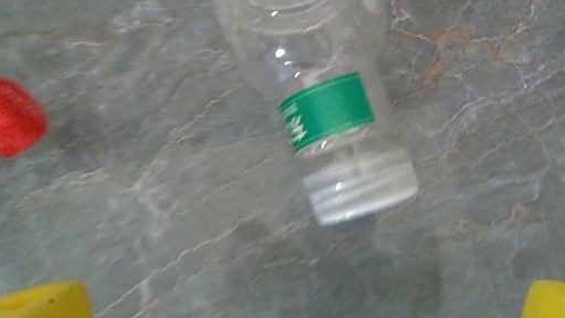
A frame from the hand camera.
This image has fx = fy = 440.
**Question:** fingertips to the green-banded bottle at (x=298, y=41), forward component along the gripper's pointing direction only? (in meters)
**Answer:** 0.082

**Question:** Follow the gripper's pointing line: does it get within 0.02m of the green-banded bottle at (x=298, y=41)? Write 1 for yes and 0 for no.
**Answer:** 0

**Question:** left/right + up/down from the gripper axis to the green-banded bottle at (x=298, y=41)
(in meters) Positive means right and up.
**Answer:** -0.003, 0.036

